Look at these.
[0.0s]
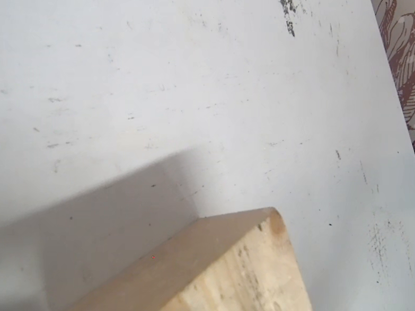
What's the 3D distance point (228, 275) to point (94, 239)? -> 4.7 centimetres
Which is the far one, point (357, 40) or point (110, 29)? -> point (357, 40)
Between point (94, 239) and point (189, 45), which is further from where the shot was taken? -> point (189, 45)
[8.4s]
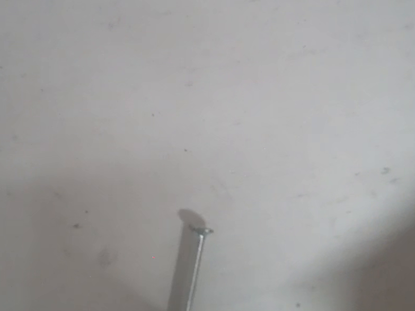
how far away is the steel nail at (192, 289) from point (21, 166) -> 6.0 centimetres
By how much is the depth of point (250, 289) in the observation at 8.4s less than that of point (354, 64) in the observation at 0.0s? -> 30.1 centimetres
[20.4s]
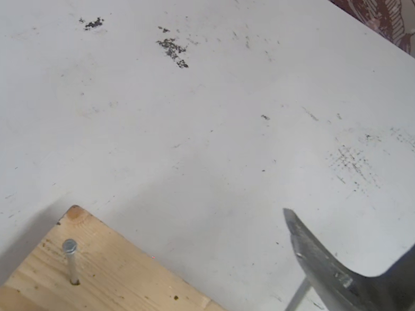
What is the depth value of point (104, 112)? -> 32.1 centimetres
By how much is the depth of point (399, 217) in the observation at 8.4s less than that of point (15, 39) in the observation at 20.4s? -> 22.4 centimetres
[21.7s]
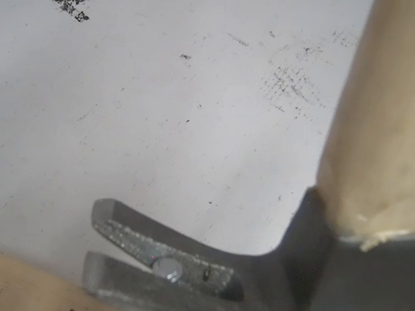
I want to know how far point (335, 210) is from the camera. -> 8.0 centimetres
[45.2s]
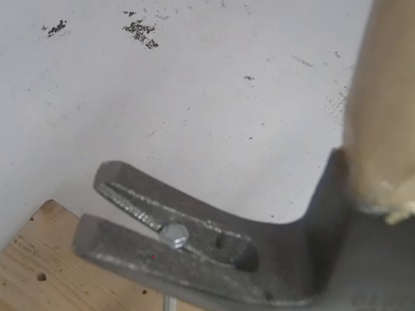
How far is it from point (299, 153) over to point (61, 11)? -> 29.4 centimetres
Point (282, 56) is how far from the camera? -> 35.6 centimetres
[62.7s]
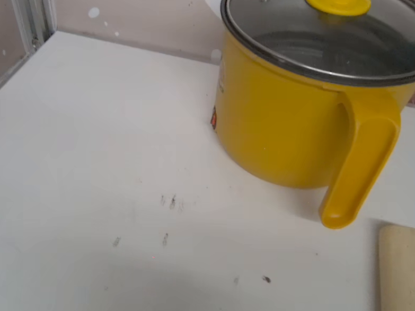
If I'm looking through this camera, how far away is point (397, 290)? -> 27.3 centimetres
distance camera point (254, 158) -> 32.9 centimetres
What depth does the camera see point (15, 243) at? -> 26.7 centimetres
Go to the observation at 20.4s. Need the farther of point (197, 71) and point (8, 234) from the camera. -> point (197, 71)
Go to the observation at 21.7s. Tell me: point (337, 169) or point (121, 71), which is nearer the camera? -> point (337, 169)
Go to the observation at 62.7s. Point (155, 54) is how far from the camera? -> 46.9 centimetres
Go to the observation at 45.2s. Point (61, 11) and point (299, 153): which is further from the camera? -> point (61, 11)
